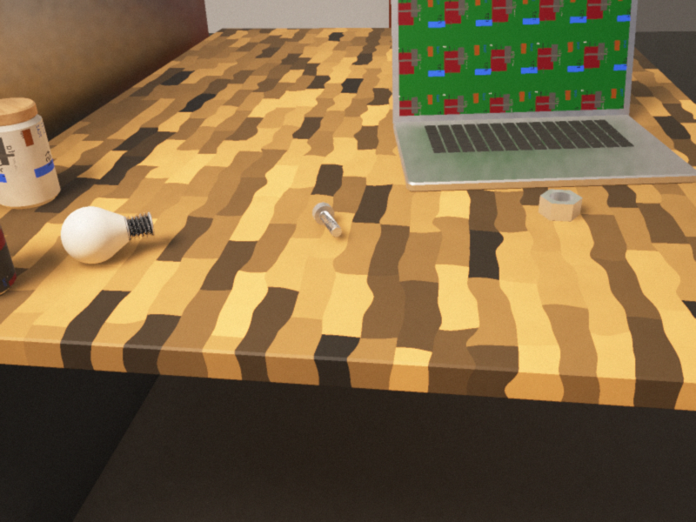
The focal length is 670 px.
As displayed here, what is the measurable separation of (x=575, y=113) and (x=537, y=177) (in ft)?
0.830

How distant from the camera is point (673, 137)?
94.2 cm

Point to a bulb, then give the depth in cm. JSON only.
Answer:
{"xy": [101, 233], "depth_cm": 64.5}

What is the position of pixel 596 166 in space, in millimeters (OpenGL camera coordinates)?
(306, 116, -827)

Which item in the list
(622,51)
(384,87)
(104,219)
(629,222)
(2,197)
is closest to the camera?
(104,219)

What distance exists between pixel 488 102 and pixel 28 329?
27.57 inches

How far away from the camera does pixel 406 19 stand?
96.2 centimetres

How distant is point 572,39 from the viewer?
970 millimetres

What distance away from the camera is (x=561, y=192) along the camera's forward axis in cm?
74.3

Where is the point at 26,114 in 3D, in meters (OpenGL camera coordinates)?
(-0.361, 0.165, -0.756)

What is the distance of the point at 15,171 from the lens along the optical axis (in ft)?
2.518

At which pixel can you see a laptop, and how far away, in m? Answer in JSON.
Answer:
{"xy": [520, 97], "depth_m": 0.991}

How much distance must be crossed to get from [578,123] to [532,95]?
0.261 feet

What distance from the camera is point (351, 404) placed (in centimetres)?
144.7

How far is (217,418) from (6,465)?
479 millimetres

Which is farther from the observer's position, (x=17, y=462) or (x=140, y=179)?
(x=17, y=462)

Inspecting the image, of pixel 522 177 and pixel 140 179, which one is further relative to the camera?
pixel 140 179

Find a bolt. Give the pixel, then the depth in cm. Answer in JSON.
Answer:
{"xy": [326, 218], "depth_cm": 71.2}

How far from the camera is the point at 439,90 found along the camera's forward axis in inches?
38.89

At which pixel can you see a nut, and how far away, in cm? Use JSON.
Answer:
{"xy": [559, 205], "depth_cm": 71.8}

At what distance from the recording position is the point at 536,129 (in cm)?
95.2
